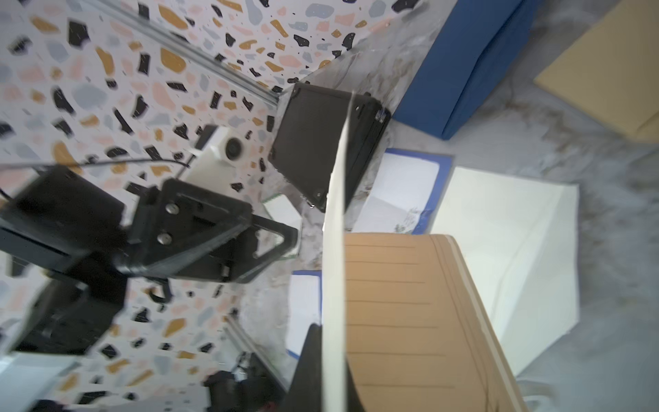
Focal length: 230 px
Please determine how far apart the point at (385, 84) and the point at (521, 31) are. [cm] The point at (385, 84) and the point at (521, 31) sit about 20.7 cm from each other.
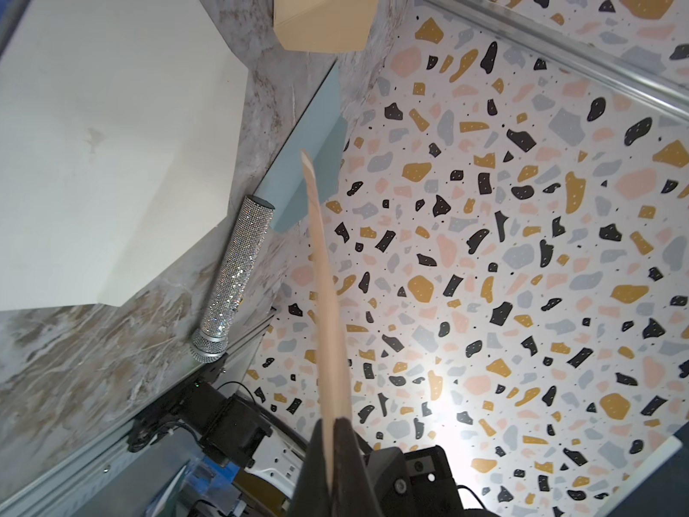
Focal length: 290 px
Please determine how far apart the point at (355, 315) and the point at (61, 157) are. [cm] The point at (355, 315) and the point at (61, 157) sit about 62.9 cm from each other.
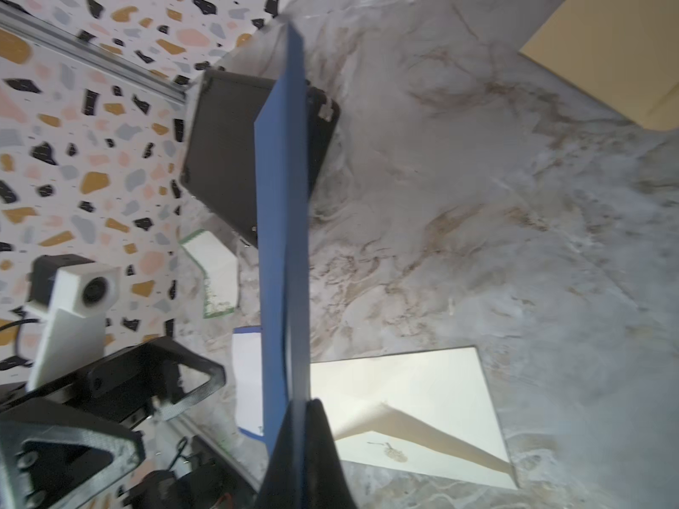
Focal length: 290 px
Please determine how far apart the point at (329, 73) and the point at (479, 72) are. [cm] The point at (329, 73) and the point at (479, 72) sit about 19.6 cm from each other.
